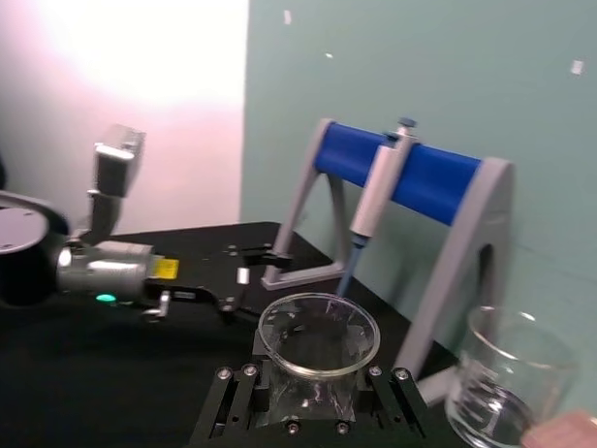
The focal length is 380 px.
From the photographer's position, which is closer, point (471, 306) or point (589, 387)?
point (589, 387)

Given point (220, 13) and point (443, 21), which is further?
point (220, 13)

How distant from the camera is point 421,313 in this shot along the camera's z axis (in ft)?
1.249

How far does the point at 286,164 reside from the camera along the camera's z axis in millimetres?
892

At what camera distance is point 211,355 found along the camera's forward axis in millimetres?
462

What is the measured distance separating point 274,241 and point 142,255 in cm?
45.0

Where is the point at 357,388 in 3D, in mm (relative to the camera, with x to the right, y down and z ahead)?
(23, 63, 148)

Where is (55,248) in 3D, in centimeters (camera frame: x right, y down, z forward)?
(-22.4, 2.3, 34.6)

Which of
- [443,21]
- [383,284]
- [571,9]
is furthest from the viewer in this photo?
[383,284]

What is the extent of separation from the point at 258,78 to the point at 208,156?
25.8 centimetres

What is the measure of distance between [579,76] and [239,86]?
2.750ft

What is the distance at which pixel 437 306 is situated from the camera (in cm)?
36.9

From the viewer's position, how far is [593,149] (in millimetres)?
357

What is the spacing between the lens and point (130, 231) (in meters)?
1.054

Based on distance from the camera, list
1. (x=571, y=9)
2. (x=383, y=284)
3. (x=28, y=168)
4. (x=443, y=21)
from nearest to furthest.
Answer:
1. (x=571, y=9)
2. (x=443, y=21)
3. (x=383, y=284)
4. (x=28, y=168)

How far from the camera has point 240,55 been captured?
3.323 ft

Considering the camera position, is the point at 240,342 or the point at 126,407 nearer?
the point at 126,407

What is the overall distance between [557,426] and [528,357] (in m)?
0.066

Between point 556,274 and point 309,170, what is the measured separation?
335mm

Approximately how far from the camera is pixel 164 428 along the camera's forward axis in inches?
14.21

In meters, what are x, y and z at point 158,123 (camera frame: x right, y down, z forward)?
(-0.364, -0.261, 0.980)

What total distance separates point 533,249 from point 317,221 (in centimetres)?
44.3

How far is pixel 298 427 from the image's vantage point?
0.113m
